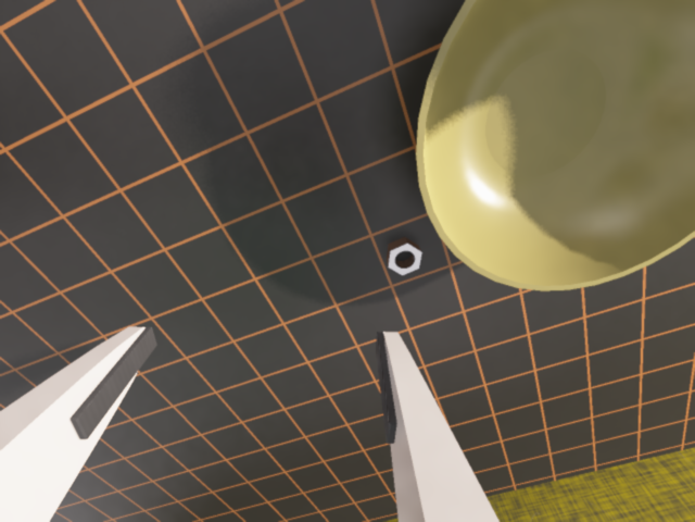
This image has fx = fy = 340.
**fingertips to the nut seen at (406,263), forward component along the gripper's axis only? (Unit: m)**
around 0.085 meters

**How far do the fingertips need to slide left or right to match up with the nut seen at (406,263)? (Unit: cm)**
right 7.0 centimeters

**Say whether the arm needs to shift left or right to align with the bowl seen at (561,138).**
right

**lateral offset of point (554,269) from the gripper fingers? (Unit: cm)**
right 14.3 centimeters

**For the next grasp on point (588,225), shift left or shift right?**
right

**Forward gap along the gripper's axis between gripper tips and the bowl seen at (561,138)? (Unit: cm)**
around 8.6 centimeters

